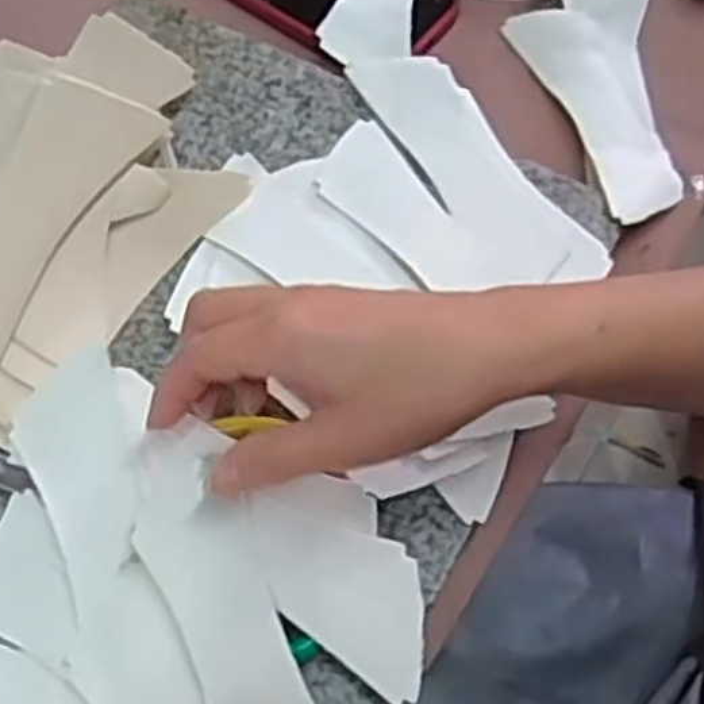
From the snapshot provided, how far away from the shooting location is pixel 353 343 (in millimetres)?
347

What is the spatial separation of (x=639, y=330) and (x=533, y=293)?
4.0 centimetres

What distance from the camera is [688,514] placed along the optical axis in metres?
0.57

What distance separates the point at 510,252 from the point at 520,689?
0.23 metres

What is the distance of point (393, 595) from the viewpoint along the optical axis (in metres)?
0.40

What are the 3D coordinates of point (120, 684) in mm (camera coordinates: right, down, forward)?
(-86, 124, 377)

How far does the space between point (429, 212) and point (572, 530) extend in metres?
0.20

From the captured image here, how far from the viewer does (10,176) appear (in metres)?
0.44

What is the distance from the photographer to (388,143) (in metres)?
0.51

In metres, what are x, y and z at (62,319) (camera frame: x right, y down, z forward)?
(-0.129, -0.015, 0.447)

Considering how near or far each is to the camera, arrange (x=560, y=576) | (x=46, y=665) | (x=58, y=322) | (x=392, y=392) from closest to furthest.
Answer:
1. (x=392, y=392)
2. (x=46, y=665)
3. (x=58, y=322)
4. (x=560, y=576)

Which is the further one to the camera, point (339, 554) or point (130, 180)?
point (130, 180)

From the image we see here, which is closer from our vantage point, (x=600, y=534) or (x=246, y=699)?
(x=246, y=699)

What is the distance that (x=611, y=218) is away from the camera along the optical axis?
1.627 ft

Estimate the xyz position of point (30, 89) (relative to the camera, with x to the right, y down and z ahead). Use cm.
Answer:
(-14.5, -11.8, 44.8)

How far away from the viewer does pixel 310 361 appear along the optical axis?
34.7 centimetres

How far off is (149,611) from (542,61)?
0.37 meters

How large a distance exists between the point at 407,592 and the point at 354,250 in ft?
0.53

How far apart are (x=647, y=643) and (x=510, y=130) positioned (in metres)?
0.28

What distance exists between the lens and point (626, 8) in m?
0.58

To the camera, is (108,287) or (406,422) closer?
(406,422)

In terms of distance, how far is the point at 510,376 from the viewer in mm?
353

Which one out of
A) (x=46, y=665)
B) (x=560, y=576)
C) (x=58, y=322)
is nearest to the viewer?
(x=46, y=665)
